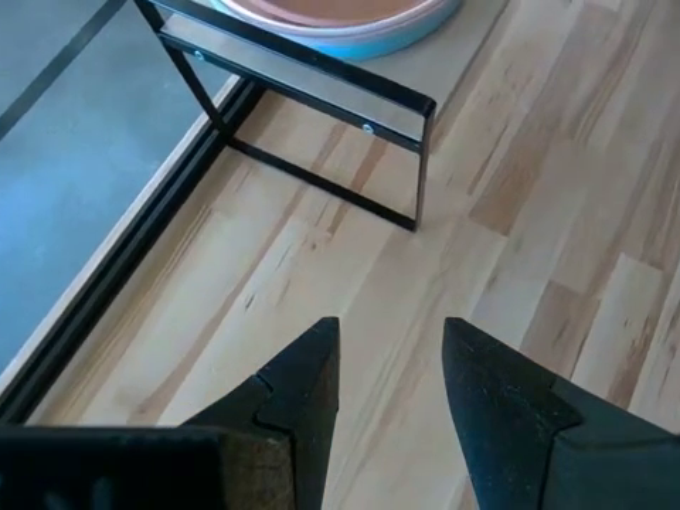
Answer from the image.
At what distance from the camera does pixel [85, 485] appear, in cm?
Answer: 4 centimeters.
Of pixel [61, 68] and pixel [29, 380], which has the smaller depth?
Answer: Closer: pixel [29, 380]
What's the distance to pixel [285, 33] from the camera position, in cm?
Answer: Maybe 26 centimeters.
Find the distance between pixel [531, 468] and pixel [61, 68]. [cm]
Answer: About 203 centimeters.
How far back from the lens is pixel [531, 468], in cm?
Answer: Around 6 centimeters.
